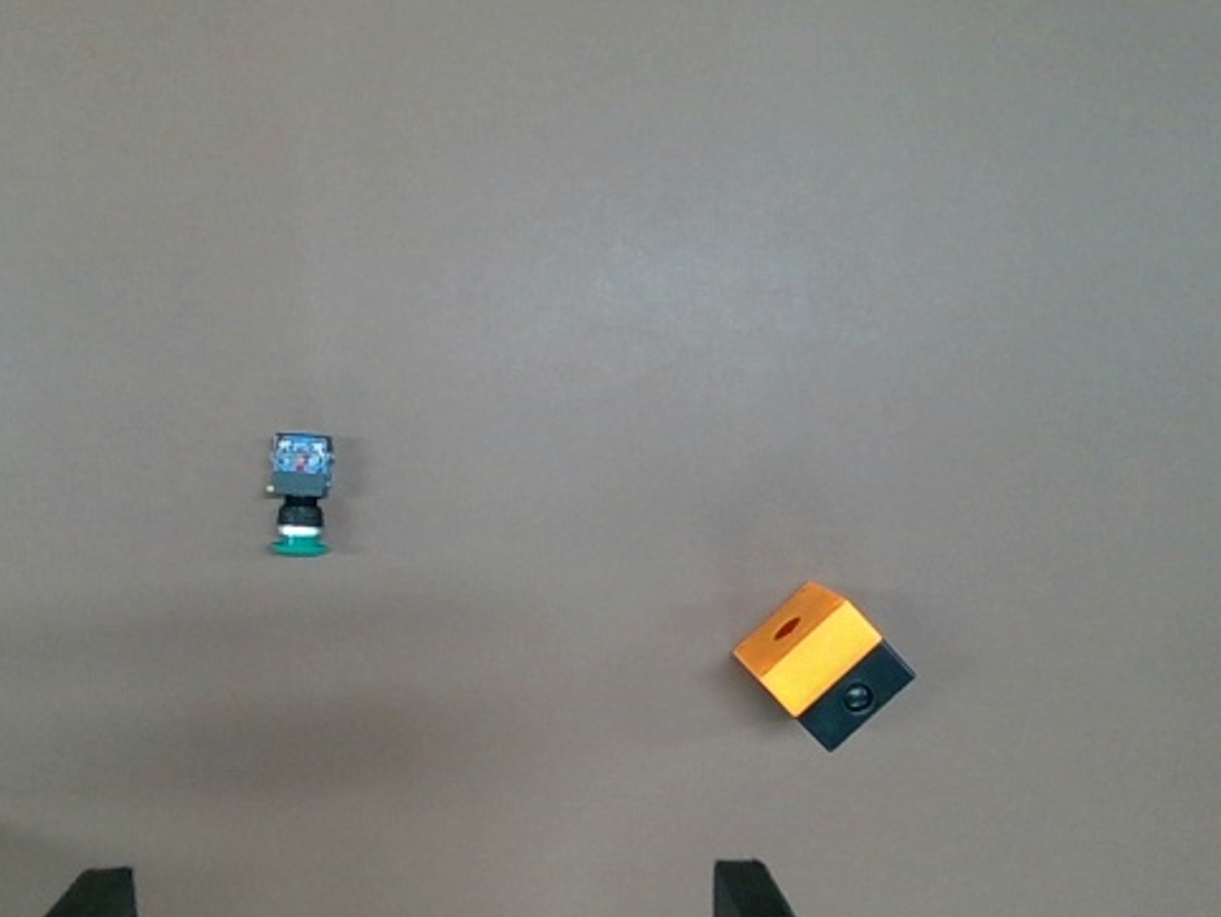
Tell me the distance from the viewpoint to the block seen at column 827, row 664. Give it in cm. Answer: 58.8 cm
What's the grasp width for the block seen at column 827, row 664? Give it in cm. Answer: 8.8 cm
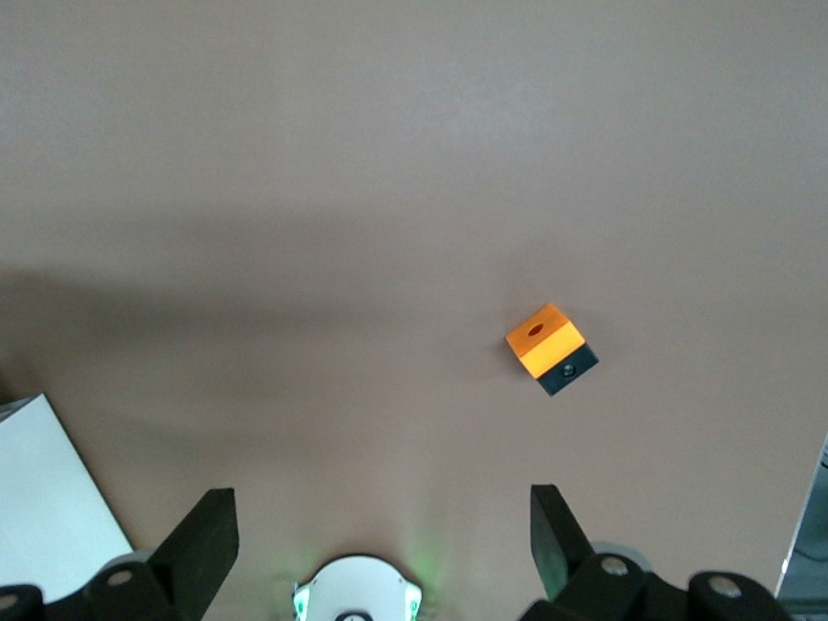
Tell me the distance from the viewpoint to the block seen at column 547, row 343. Give it in cm. Answer: 56.7 cm
